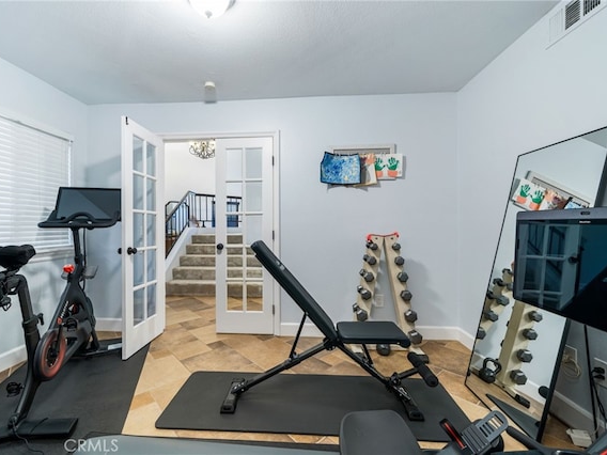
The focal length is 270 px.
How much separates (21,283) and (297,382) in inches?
76.2

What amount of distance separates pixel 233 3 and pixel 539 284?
7.55 ft

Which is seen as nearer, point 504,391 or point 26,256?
point 26,256

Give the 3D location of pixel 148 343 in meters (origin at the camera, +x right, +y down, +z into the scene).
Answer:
(-1.58, 1.17, 2.62)

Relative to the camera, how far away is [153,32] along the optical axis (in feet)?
6.16

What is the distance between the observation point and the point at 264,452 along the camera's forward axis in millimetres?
791

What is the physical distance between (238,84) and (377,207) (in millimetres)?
1897

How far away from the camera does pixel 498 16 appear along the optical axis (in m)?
1.87

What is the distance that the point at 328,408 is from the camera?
176cm

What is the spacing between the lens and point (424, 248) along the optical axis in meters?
2.89

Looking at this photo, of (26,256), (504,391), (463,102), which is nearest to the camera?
(26,256)

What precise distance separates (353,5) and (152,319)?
321 cm

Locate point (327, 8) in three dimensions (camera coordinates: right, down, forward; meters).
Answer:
(0.15, -1.42, 1.73)

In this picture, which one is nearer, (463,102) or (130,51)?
(130,51)

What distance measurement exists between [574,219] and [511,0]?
1529 millimetres

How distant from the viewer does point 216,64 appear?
229 cm

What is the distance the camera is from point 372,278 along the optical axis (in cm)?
261

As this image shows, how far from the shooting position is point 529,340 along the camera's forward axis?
1773 millimetres

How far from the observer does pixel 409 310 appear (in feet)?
8.57

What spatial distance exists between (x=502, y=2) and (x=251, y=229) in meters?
2.63

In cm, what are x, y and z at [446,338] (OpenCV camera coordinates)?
(148, 116, 286)

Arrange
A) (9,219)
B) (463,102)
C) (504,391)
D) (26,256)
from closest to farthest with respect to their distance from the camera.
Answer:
1. (26,256)
2. (504,391)
3. (9,219)
4. (463,102)

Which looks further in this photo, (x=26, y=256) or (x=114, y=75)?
(x=114, y=75)
